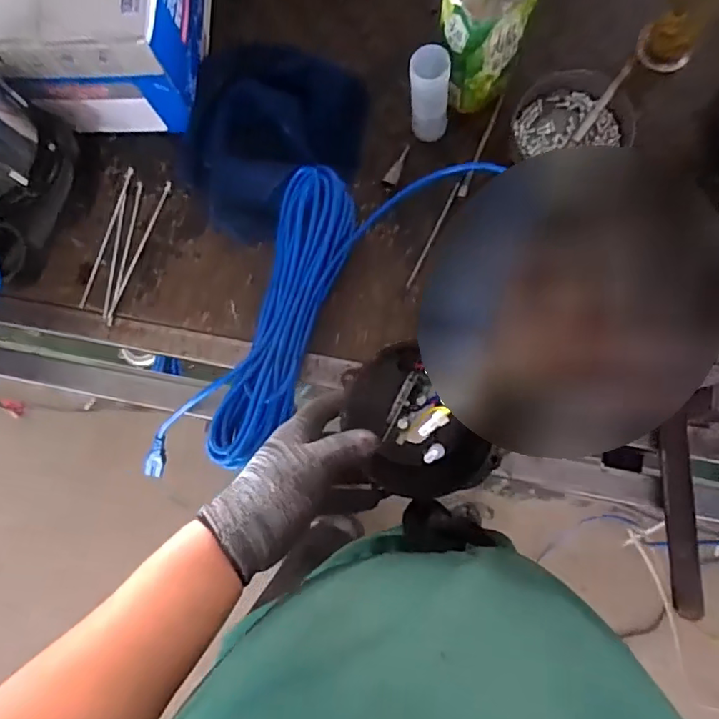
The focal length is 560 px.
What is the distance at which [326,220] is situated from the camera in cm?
66.1

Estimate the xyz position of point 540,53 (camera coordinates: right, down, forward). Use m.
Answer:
(0.251, -0.425, 0.776)

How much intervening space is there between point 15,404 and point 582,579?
1.54m

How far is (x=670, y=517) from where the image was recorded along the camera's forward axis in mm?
613

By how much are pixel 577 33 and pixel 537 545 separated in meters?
1.09

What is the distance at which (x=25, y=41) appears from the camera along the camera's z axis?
1.874ft

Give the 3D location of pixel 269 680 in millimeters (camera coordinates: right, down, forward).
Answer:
(-44, 156, 272)

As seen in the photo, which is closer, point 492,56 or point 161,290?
point 492,56

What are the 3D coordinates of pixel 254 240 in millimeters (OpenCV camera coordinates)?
(-130, -147, 691)

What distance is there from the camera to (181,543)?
386 millimetres

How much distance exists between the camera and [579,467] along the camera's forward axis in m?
0.64

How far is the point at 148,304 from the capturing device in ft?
2.34

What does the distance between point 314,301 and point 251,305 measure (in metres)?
0.09

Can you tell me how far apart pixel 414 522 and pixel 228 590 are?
0.16m

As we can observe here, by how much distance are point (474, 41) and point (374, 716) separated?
1.995 ft

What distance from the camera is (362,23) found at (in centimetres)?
72.0

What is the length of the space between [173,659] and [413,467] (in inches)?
9.33

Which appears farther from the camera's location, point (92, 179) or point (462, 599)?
point (92, 179)

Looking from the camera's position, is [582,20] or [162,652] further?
[582,20]

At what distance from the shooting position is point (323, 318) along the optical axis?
68.9 centimetres

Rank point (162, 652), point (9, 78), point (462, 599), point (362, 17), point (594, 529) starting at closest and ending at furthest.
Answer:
point (462, 599) < point (162, 652) < point (9, 78) < point (362, 17) < point (594, 529)

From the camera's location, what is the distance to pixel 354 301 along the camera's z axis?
0.69 metres

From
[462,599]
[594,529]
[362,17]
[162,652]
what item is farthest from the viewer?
[594,529]
